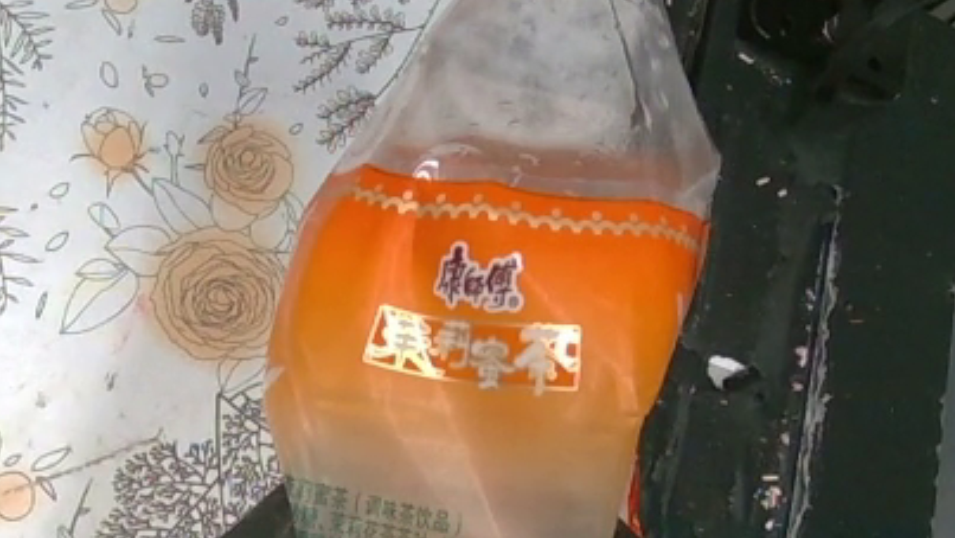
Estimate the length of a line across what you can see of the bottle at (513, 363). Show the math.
Actual span ≈ 4.4 cm
Endpoints: (275, 322), (658, 389)
Span in pixels = sqrt((658 - 275)^2 + (389 - 322)^2) = 389 px
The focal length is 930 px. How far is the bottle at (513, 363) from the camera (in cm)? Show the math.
Depth = focal length * actual span / span in pixels = 930 * 4.4 / 389 = 10.5 cm
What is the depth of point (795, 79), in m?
0.353
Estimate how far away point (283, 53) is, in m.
0.292
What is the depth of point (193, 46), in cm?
28.4
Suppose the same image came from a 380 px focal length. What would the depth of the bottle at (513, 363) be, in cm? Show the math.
Depth = focal length * actual span / span in pixels = 380 * 4.4 / 389 = 4.3 cm
